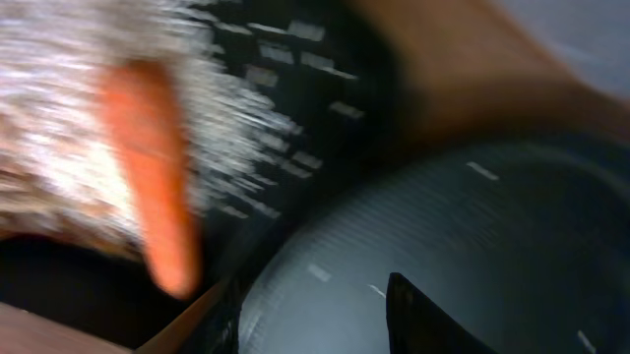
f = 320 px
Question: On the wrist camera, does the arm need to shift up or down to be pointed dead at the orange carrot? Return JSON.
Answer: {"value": "up"}

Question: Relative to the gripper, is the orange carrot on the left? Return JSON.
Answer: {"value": true}

